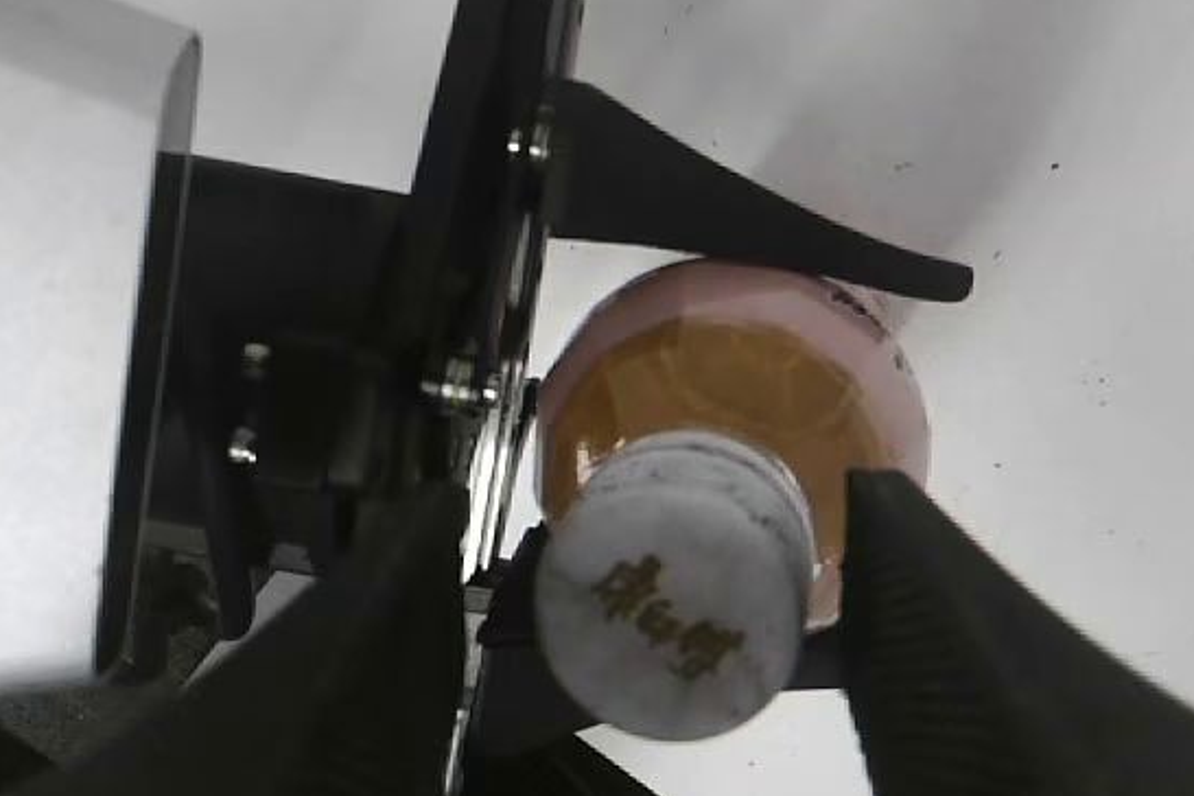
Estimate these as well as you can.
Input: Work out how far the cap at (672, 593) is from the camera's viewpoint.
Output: 106 millimeters
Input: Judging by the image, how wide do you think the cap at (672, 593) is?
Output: 27 millimeters
